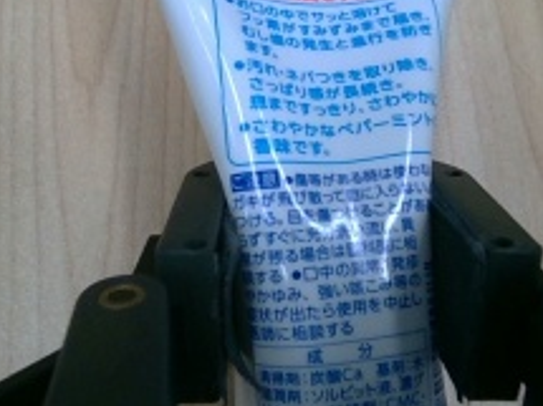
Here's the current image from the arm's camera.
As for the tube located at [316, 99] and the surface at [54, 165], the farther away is the surface at [54, 165].
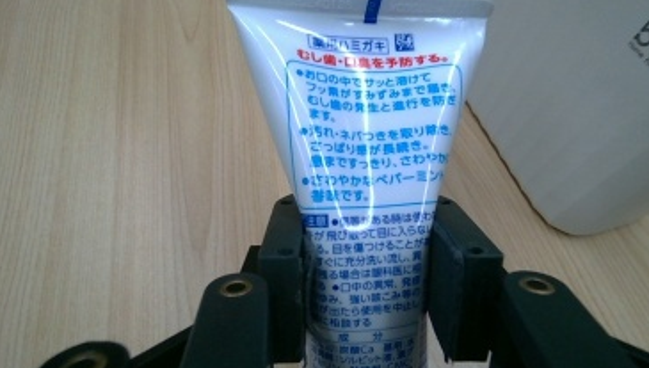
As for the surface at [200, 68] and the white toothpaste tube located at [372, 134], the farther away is the surface at [200, 68].
